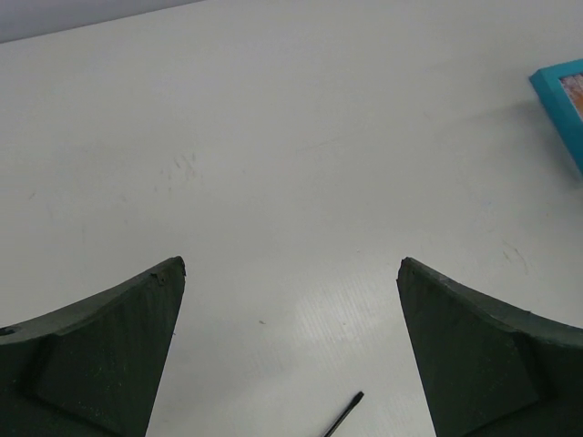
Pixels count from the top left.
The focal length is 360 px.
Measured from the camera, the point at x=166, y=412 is 34.6cm away.
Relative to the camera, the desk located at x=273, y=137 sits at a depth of 43.9cm.
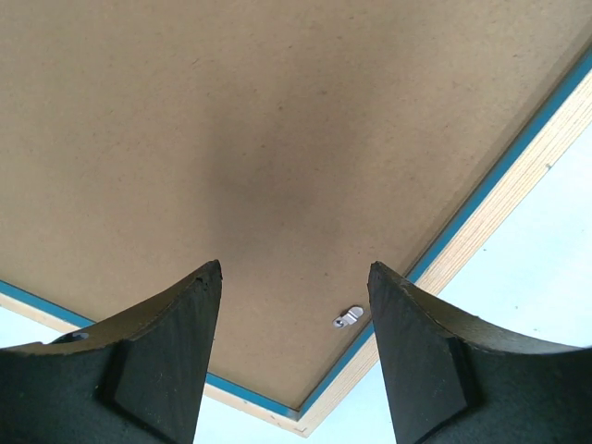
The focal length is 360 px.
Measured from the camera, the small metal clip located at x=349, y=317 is 21.0cm away.
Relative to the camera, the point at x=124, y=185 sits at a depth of 19.6cm.
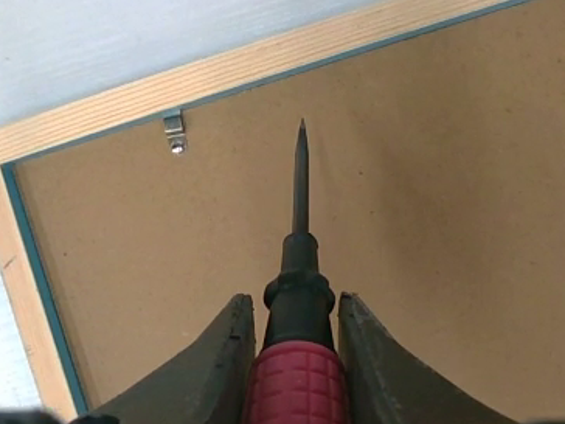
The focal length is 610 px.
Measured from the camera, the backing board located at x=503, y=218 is 24.3cm away.
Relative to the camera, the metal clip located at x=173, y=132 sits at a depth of 25.8cm.
